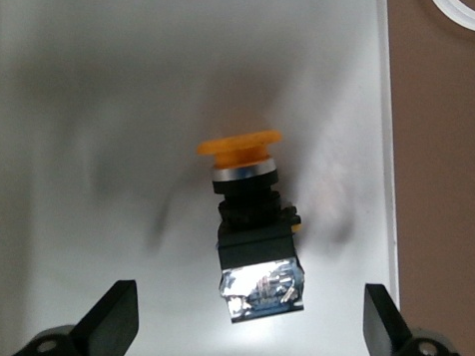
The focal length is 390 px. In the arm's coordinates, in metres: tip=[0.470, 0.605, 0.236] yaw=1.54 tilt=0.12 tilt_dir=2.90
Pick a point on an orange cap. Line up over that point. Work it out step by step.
Orange cap: at (238, 151)
Spot straight below the gripper: (254, 288)
Offset right in the picture ≈ -0.007 m
Offset up in the picture ≈ 0.060 m
Picture right, in the arm's axes = (cos(yaw), sin(yaw)) = (cos(1.54), sin(1.54)) = (0.031, 1.000)
Picture up, in the arm's axes = (-sin(yaw), cos(yaw)) = (-1.000, 0.031)
Move = offset right × picture right + offset up × picture up = -0.007 × (0.031, 1.000) + 0.060 × (-1.000, 0.031) = (-0.060, -0.005) m
Goal = tip + move = (0.470, 0.605) + (-0.060, -0.005) = (0.410, 0.600) m
Distance to move = √((-0.060)² + (-0.005)²) = 0.060 m
Already lined up (within 0.02 m)? 0.060 ≥ 0.02, so no
